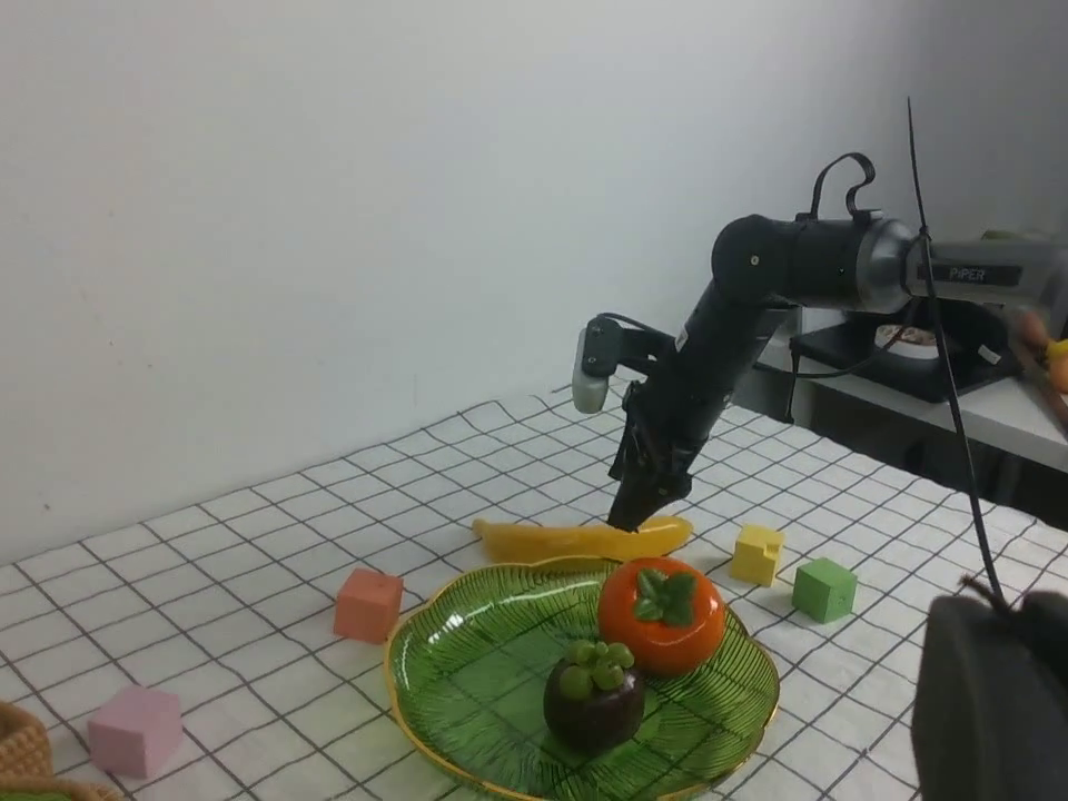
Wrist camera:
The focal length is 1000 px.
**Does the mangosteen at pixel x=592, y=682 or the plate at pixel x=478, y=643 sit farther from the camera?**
plate

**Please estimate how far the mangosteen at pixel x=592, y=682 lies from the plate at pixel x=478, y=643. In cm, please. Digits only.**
13

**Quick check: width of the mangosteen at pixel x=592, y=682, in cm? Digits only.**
6

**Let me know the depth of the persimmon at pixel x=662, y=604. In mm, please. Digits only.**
680

